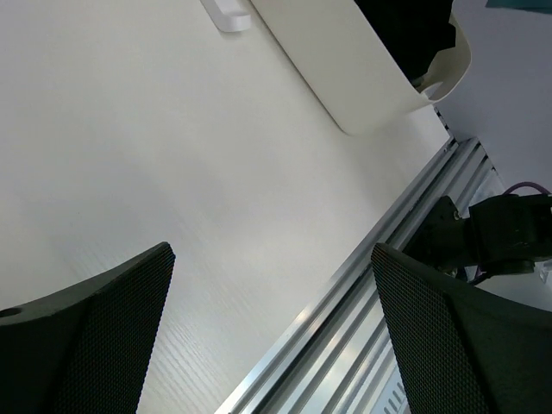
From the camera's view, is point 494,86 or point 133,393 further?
point 494,86

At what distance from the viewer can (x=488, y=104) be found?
1.991ft

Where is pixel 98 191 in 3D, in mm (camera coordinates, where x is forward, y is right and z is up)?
(264, -141, 14)

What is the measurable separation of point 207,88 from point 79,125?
12.9cm

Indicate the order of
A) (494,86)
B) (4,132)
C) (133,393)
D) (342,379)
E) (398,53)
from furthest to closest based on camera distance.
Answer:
(494,86) → (398,53) → (342,379) → (4,132) → (133,393)

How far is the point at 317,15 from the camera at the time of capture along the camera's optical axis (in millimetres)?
354

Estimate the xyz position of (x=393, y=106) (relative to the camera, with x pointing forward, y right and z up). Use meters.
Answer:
(0.368, 0.128, 0.114)

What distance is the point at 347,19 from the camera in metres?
0.33

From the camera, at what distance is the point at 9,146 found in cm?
24.0

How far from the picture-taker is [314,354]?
0.33m

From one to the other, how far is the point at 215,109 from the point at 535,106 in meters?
0.55

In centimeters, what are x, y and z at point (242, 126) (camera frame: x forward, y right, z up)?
(35.6, -3.7, 8.9)

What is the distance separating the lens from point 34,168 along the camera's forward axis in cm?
24.4

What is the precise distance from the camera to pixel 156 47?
1.066 ft

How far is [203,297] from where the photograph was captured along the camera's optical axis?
28.8cm

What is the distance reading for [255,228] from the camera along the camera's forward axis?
33.3cm

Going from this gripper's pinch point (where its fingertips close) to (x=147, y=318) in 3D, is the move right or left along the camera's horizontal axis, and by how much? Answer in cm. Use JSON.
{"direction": "left", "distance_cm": 4.5}

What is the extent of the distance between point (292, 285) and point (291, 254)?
31 millimetres

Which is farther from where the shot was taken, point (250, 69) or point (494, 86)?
point (494, 86)

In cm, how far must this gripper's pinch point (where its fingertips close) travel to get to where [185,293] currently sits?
15.9

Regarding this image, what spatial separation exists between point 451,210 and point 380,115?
0.23 meters

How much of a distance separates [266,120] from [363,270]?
0.21 m

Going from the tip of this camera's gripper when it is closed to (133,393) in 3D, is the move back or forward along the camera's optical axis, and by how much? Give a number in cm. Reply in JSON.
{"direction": "back", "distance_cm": 3.9}

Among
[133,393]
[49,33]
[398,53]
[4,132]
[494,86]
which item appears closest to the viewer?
[133,393]

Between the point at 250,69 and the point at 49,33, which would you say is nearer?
the point at 49,33

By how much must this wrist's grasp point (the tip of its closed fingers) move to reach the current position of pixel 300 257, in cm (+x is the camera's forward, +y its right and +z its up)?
(20.4, 2.6, -3.0)
